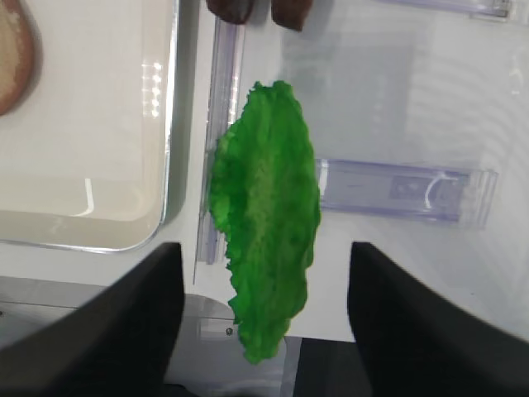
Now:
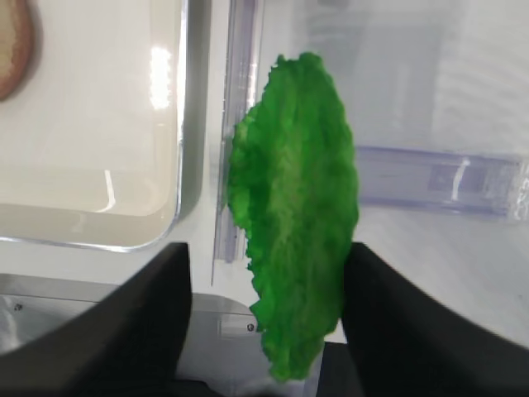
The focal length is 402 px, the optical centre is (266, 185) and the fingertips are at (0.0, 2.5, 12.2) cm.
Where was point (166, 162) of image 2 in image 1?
[153, 171]
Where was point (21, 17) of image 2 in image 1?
[25, 41]
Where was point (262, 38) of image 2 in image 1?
[242, 65]
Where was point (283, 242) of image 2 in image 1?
[258, 242]
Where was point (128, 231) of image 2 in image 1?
[114, 235]
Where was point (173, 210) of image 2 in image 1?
[158, 215]
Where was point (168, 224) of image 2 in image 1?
[153, 228]
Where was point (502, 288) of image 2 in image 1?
[457, 287]
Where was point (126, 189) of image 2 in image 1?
[111, 196]
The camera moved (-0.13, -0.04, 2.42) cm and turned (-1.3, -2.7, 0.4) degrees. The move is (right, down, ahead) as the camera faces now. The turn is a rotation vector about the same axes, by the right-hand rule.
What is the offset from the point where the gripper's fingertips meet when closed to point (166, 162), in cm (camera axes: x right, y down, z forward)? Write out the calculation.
Same point in image 1: (153, 171)
Lens distortion: small
With the camera's turn undone = (153, 171) rotated by (1.3, 2.7, -0.4) degrees = (173, 163)
Shift in x = 173 - 166 = 7 px, too small to triangulate
Depth by eye ≈ 22.7 cm
Right of the camera = (x - centre x) · depth / focal length = (166 - 266) · 22.7 / 402 = -5.6 cm
Down from the camera = (y - centre y) · depth / focal length = (162 - 185) · 22.7 / 402 = -1.3 cm
From the fingertips = (right, down, depth) - fingertips = (-5.6, -1.3, 22.7) - (0.0, 2.5, 12.2) = (-5.6, -3.8, 10.5) cm
Between the fingers? no
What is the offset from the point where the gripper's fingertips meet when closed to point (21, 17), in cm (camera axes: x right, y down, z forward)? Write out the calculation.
Same point in image 1: (25, 41)
Lens distortion: small
With the camera's turn undone = (25, 41) rotated by (1.3, 2.7, -0.4) degrees = (47, 36)
Shift in x = 47 - 21 = 26 px
Pixels from centre = 47 - 266 = -219 px
Depth = (focal length · move right - pixels from centre · move ahead) / shift = (402 · (-0.13) - (-219) · 2.42) / 26 = (-52.26 - (-529.98)) / 26 = 477.72 / 26 = 18.4 cm
Right of the camera = (x - centre x) · depth / focal length = (21 - 266) · 18.4 / 402 = -11.2 cm
Down from the camera = (y - centre y) · depth / focal length = (17 - 185) · 18.4 / 402 = -7.7 cm
From the fingertips = (right, down, depth) - fingertips = (-11.2, -7.7, 18.4) - (0.0, 2.5, 12.2) = (-11.2, -10.2, 6.2) cm
Between the fingers? no
